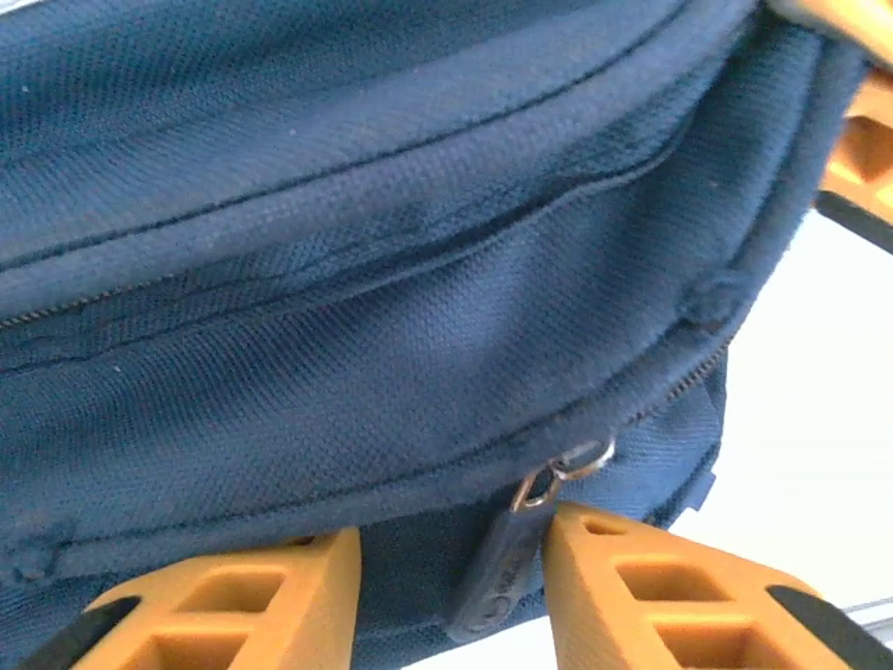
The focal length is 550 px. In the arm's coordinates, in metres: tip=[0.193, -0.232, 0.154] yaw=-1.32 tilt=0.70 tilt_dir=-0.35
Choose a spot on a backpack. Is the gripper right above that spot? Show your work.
Backpack: at (472, 307)
Spot straight below the gripper: (453, 537)
Error right in the image ≈ -0.006 m, ignoring height (the point only appears right of the landing spot because of the viewpoint)
Error up in the image ≈ 0.037 m
Image right, in the arm's axes = (cos(yaw), sin(yaw)) = (cos(-1.32), sin(-1.32)) = (0.248, -0.969)
Image up, in the arm's axes = (-sin(yaw), cos(yaw)) = (0.969, 0.248)
Move = error right × image right + error up × image up = -0.006 × (0.248, -0.969) + 0.037 × (0.969, 0.248) = (0.034, 0.015) m
New position = tip + move = (0.193, -0.232) + (0.034, 0.015) = (0.227, -0.217) m
Distance to move = √(0.034² + 0.015²) = 0.037 m
Lined up (within 0.02 m)? 0.037 ≥ 0.02, so no
